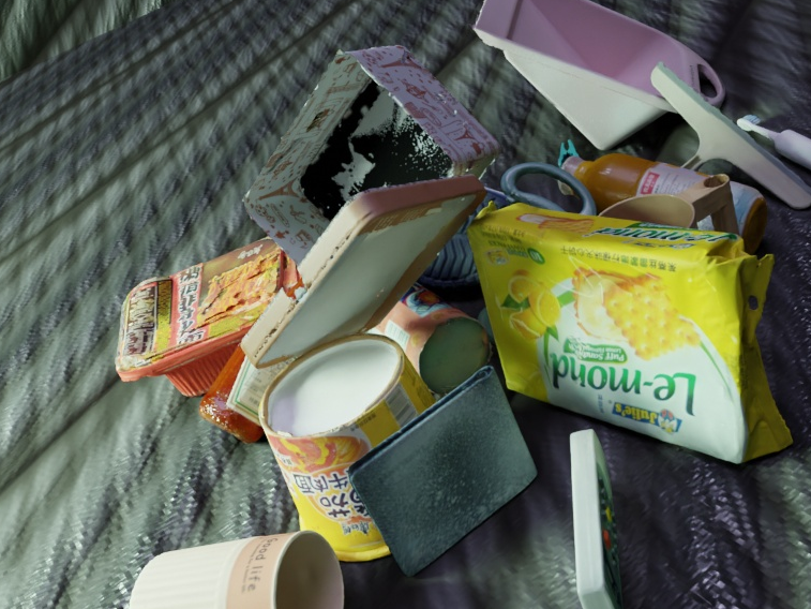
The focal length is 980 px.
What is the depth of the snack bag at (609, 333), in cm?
69.8
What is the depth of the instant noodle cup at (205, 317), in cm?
94.6
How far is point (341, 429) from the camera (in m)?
0.652
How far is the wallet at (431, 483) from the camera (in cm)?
66.1
